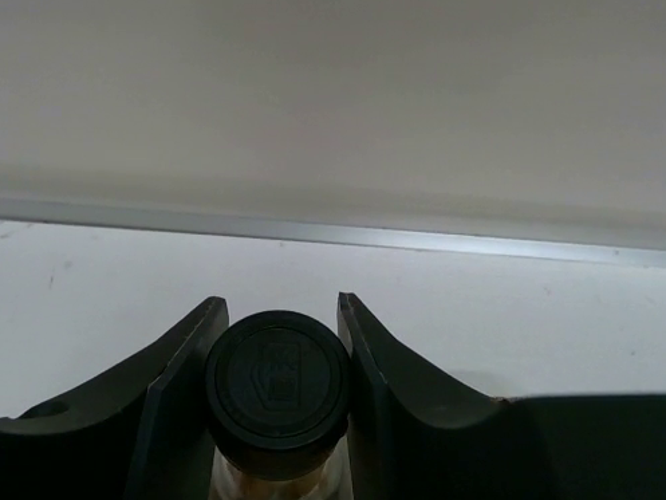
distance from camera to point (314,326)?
12.0 cm

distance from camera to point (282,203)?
53.0 cm

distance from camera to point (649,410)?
3.5 cm

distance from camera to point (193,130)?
44.6 cm

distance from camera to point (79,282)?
49.9 cm

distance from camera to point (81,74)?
39.7 cm

